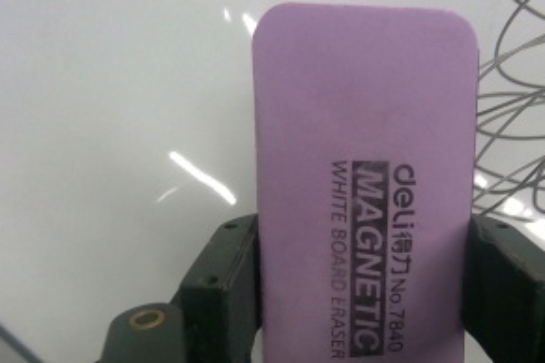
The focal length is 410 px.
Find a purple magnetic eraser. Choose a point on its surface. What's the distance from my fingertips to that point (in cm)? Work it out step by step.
Where the fingertips would meet: at (357, 246), depth ≈ 11.2 cm
Purple magnetic eraser: at (366, 70), depth ≈ 7.9 cm
Forward = object depth - fingertip depth = 7.9 - 11.2 = -3.3 cm
Right of the fingertips ≈ -0.1 cm
Down from the fingertips ≈ -3.6 cm
Total distance = sqrt(forward^2 + right^2 + down^2) = sqrt((-3.3)^2 + (-0.1)^2 + (-3.6)^2) = 4.9 cm
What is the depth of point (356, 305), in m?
0.087
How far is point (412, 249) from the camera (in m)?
0.086
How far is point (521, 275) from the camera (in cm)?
7.0
